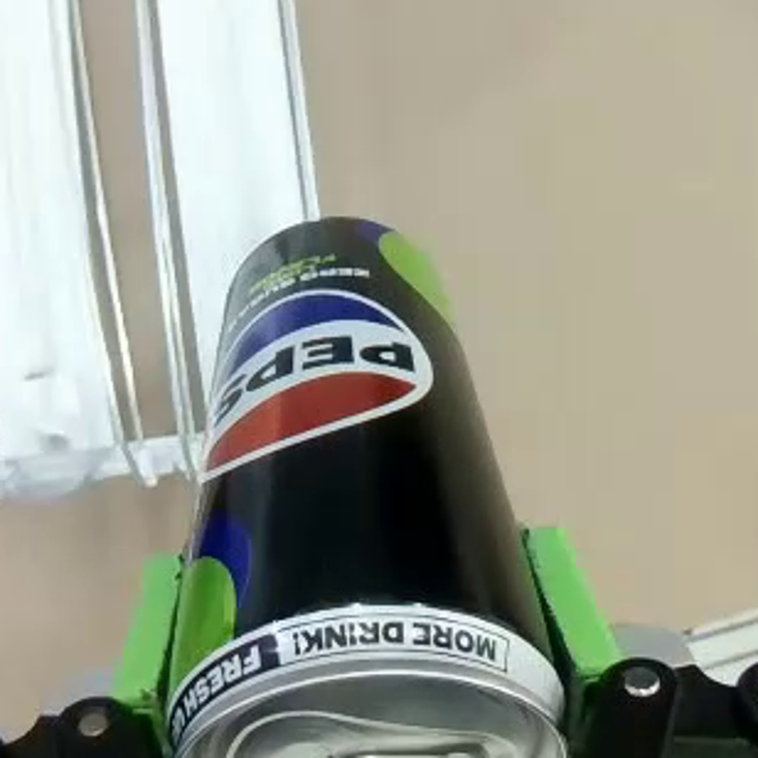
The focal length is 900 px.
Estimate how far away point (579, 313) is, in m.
0.489
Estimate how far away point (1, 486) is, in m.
0.455
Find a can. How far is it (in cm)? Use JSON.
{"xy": [365, 685], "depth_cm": 9.7}
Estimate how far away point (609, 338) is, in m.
0.491
